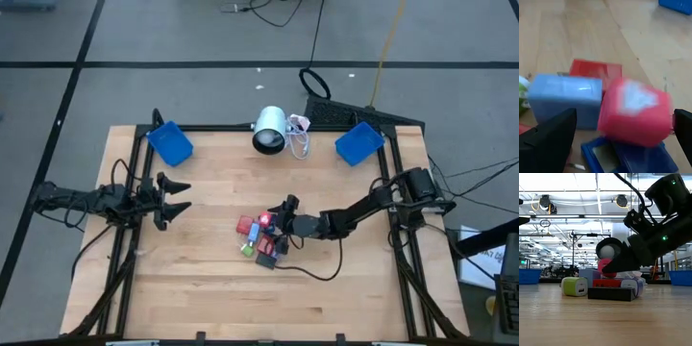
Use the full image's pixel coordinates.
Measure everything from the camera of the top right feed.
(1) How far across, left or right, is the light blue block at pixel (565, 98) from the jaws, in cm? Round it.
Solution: 4 cm to the left.
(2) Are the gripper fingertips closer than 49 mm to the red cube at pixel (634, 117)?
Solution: Yes.
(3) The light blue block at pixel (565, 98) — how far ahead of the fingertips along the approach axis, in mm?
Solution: 11 mm.
